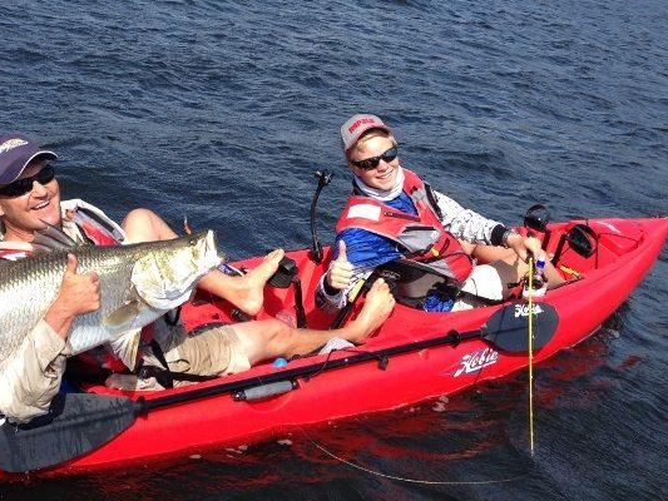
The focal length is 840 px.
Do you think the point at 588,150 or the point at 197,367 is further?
the point at 588,150

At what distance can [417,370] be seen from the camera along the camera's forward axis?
6.05 meters

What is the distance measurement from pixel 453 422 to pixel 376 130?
7.30ft

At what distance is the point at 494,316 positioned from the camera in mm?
6307

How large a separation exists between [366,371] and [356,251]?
0.84 meters

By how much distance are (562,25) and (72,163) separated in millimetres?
14557

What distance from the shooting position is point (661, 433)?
6387 mm

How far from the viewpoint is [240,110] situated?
11718mm

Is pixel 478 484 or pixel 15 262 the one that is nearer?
pixel 15 262

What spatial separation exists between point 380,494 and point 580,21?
18396 mm

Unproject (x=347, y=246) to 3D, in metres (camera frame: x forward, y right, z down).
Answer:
(5.94, 0.10, -0.03)

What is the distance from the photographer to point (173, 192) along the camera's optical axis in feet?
30.6

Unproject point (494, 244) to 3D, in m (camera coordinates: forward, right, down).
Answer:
(6.52, 1.24, -0.04)

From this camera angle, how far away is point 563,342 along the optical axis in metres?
7.12

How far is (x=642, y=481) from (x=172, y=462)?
3199 millimetres

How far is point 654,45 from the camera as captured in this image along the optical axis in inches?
789

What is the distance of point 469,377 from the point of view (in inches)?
256

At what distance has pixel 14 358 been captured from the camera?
397 cm

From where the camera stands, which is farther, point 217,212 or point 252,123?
point 252,123

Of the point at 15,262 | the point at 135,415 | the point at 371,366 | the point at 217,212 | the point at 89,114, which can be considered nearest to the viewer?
the point at 15,262

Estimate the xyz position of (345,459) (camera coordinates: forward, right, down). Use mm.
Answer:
(5660, 76, 1400)

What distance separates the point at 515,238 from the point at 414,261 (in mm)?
826

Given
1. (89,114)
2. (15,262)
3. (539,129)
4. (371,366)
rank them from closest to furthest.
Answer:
(15,262), (371,366), (89,114), (539,129)
